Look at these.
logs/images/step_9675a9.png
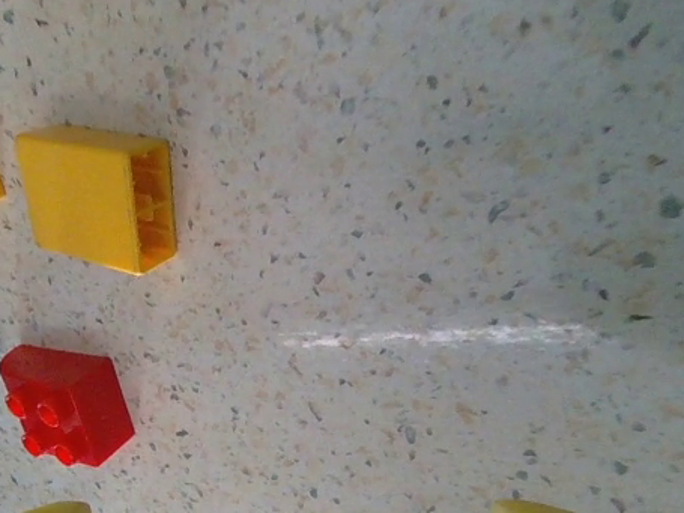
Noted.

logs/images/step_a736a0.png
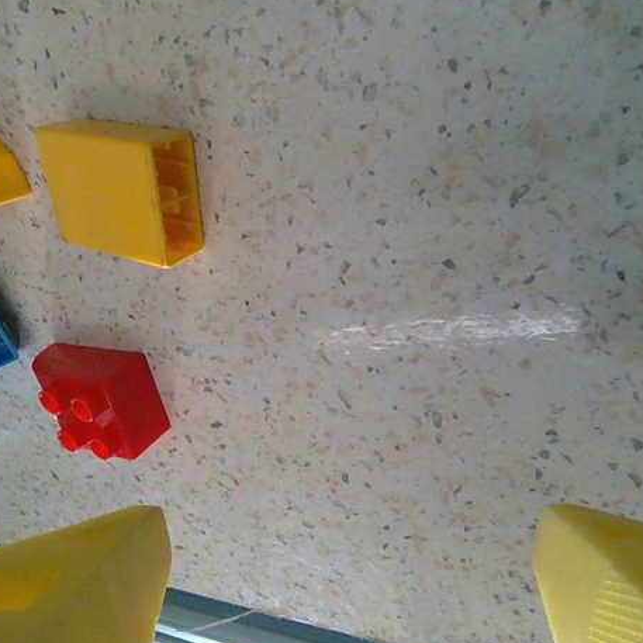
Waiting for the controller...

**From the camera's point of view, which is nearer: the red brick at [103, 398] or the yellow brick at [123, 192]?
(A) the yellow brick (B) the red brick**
A

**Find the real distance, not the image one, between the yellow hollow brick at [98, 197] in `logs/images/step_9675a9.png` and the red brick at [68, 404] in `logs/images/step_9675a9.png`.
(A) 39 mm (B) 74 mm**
B

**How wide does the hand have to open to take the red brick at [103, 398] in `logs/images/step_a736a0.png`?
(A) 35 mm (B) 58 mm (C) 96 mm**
A

